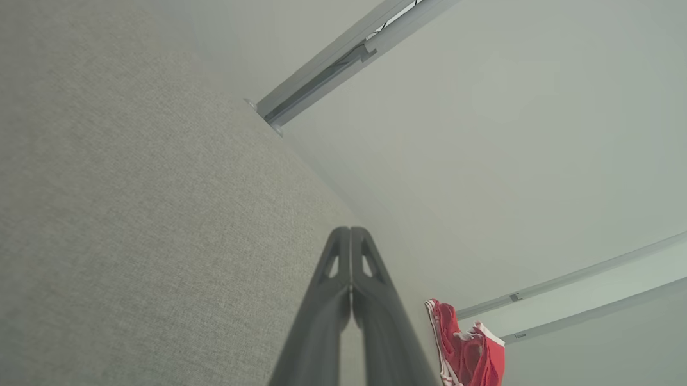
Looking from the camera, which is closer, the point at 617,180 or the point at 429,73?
the point at 429,73

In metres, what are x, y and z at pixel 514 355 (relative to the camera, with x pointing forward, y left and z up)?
(1.043, -0.607, -0.578)

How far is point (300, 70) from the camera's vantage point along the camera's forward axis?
632 millimetres

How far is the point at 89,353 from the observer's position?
0.437ft

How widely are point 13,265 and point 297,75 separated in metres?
0.576

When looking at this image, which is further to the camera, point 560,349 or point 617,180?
point 560,349

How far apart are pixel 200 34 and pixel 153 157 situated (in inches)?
18.37

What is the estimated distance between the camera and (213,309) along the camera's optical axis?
194 millimetres

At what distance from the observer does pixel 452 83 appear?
65.0 cm

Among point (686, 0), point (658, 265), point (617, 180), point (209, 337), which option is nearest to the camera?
point (209, 337)

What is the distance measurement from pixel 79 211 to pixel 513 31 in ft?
2.290

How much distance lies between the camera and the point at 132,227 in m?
0.177

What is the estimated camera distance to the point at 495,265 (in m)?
1.010

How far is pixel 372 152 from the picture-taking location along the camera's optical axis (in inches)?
29.55

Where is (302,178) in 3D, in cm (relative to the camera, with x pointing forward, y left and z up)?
(40.2, 5.1, 1.7)

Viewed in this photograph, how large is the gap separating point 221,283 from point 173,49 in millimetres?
233

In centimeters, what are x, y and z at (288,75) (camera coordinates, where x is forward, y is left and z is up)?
(63.7, 10.7, 23.0)

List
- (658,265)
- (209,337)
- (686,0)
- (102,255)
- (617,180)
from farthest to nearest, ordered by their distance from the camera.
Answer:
1. (658,265)
2. (617,180)
3. (686,0)
4. (209,337)
5. (102,255)

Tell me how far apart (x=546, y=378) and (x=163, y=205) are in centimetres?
125.9

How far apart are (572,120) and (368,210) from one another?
52.7 centimetres

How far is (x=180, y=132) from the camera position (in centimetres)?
25.0

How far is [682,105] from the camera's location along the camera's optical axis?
0.661 metres
